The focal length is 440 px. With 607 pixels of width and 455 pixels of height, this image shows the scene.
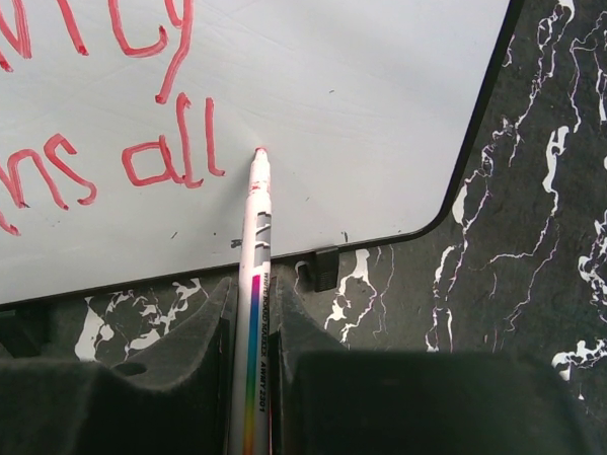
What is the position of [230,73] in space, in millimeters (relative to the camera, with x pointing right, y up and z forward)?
(-26, 53, 152)

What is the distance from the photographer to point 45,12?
0.403 feet

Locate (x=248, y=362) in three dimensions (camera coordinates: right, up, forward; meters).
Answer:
(-0.014, -0.034, 0.109)

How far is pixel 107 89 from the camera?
0.144 m

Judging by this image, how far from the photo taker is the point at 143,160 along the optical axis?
0.549 feet

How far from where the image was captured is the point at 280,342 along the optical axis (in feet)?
0.294

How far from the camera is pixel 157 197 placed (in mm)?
182

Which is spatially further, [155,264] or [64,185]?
[155,264]

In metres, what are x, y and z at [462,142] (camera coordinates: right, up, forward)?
(0.072, 0.039, 0.206)

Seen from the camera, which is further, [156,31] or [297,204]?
[297,204]

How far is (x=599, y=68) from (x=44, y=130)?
1.229 feet

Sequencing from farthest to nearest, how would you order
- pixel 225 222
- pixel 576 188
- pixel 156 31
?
1. pixel 576 188
2. pixel 225 222
3. pixel 156 31

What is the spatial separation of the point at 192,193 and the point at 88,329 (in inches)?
4.25

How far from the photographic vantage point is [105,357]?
0.753ft

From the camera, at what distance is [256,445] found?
9.6 centimetres

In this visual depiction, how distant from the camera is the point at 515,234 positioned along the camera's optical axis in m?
0.301

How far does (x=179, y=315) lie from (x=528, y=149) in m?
0.258

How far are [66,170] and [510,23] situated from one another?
17.6 centimetres

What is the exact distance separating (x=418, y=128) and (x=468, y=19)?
0.150 ft

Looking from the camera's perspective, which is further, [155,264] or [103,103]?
[155,264]

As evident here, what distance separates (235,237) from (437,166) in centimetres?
10.2

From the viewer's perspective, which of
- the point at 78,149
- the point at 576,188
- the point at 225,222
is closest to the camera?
the point at 78,149

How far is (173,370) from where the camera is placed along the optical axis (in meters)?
0.072
